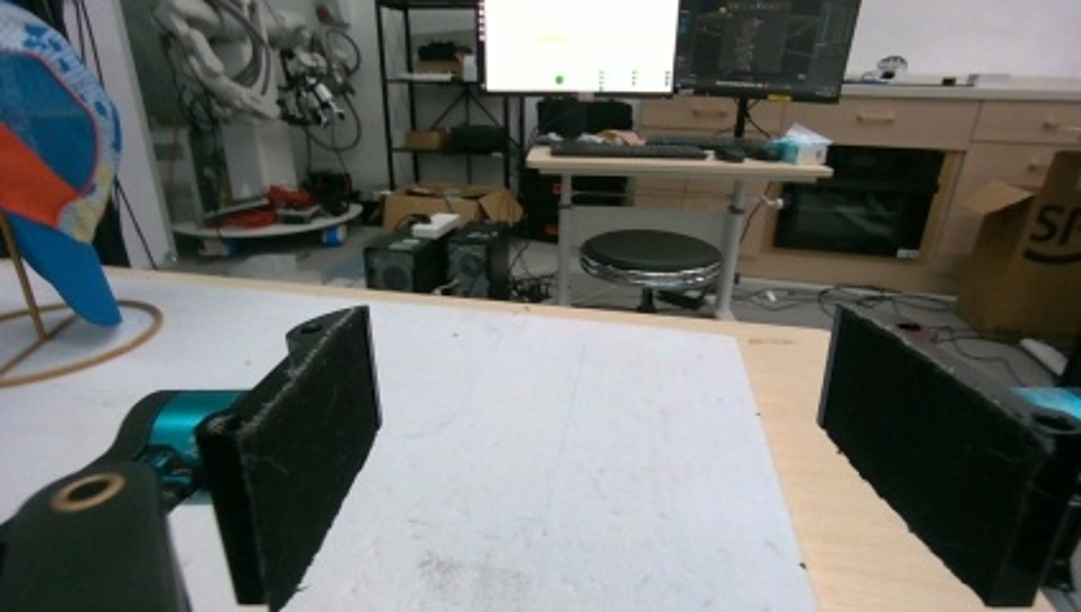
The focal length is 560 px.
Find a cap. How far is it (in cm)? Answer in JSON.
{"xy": [57, 110], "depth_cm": 36.5}
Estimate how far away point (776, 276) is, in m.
2.599
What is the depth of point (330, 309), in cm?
52.0
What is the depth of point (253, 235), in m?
2.779
